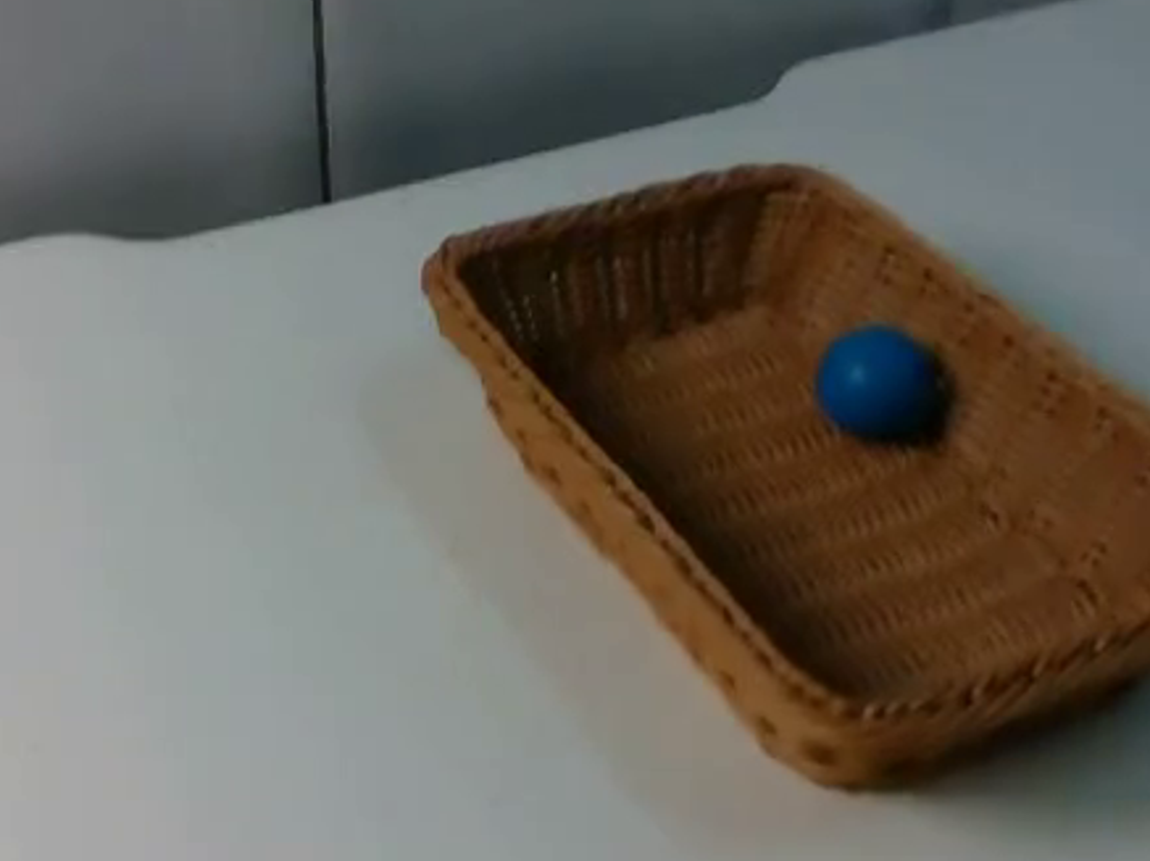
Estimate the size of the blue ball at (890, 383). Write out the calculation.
Real size ≈ 4.7 cm
Edge pixels: (817, 383), (943, 383)
Size in the image = 943 − 817 = 126 px
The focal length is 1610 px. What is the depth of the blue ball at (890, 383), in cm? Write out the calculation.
Depth = focal length × real size ÷ size in the image = 1610 × 4.7 ÷ 126 = 60.1 cm
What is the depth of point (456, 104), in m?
0.869
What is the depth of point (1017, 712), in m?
0.492
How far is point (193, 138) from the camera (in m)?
0.820
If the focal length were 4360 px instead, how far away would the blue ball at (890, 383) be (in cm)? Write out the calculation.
Depth = focal length × real size ÷ size in the image = 4360 × 4.7 ÷ 126 = 162.6 cm
